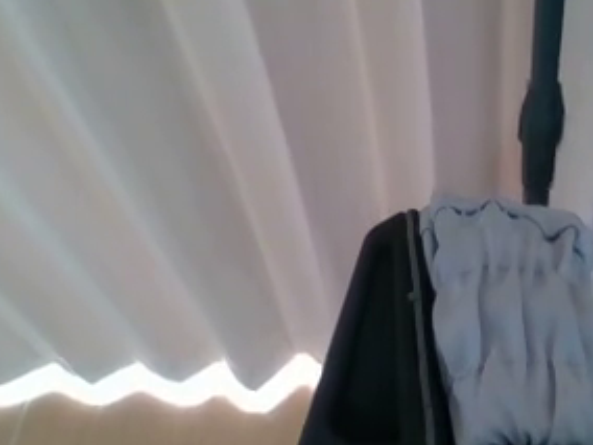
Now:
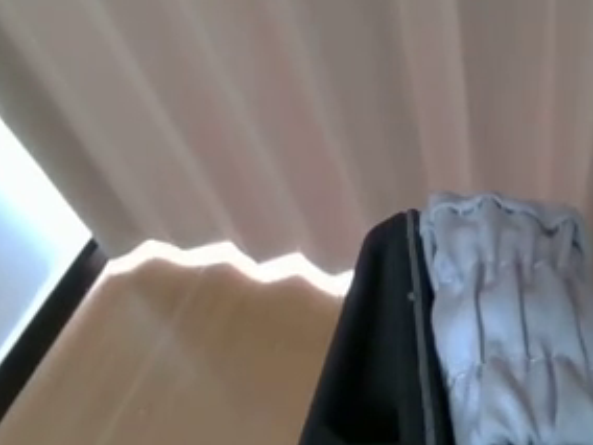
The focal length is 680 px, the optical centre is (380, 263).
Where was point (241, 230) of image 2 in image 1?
[63, 350]
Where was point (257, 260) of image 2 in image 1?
[91, 379]
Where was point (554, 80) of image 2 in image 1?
[381, 124]
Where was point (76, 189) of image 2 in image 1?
out of view
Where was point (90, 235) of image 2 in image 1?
out of view
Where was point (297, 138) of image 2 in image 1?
[111, 236]
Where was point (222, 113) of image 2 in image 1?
[14, 225]
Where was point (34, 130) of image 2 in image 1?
out of view
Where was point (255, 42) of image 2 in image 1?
[40, 138]
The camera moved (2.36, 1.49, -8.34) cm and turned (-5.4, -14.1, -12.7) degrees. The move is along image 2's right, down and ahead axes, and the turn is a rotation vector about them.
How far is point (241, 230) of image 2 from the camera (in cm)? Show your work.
Same point in image 1: (63, 350)
Lens distortion: small
With the camera's turn undone = (63, 350) rotated by (5.4, 14.1, 12.7) degrees = (245, 233)
Shift in x = 245 - 241 = 4 px, too small to triangulate
Estimated depth ≈ 144.1 cm
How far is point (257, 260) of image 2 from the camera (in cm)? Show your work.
Same point in image 1: (91, 379)
Lens distortion: small
With the camera's turn undone = (91, 379) rotated by (5.4, 14.1, 12.7) degrees = (264, 265)
Shift in x = 264 - 257 = 7 px, too small to triangulate
Estimated depth ≈ 151.8 cm
